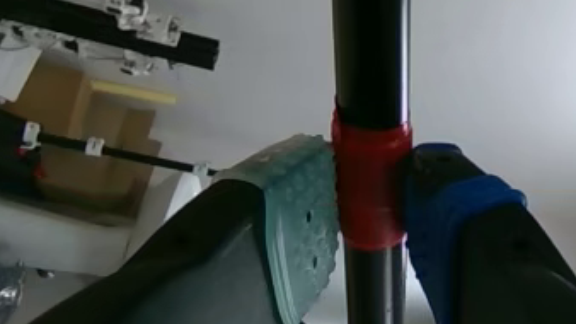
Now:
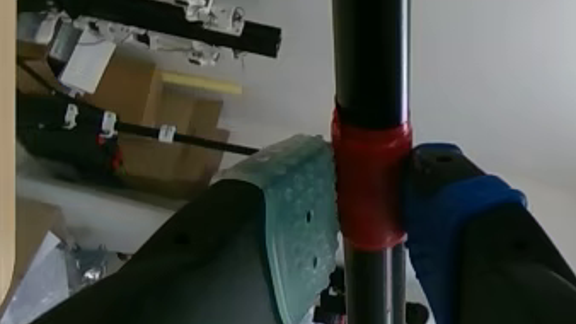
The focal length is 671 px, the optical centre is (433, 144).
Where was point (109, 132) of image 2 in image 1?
[32, 143]
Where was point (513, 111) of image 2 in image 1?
[454, 130]
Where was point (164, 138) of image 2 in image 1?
[91, 151]
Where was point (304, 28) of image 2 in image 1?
[243, 40]
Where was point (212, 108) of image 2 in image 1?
[143, 119]
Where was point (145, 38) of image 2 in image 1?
[74, 45]
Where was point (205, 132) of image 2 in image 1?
[135, 145]
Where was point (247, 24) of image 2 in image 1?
[184, 35]
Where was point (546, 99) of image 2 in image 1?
[486, 119]
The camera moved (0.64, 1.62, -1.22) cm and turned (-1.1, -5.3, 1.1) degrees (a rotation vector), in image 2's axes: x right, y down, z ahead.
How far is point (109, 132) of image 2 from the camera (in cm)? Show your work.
In image 1: (32, 143)
Lens distortion: too large to triangulate
Depth ≈ 175.3 cm
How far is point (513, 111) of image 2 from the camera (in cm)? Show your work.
In image 1: (454, 130)
Lens distortion: small
With the camera's turn undone = (454, 130) rotated by (1.1, 5.3, -1.1) degrees = (516, 116)
Disparity in y = 116 - 111 = 5 px, too small to triangulate
Depth ≈ 231.1 cm
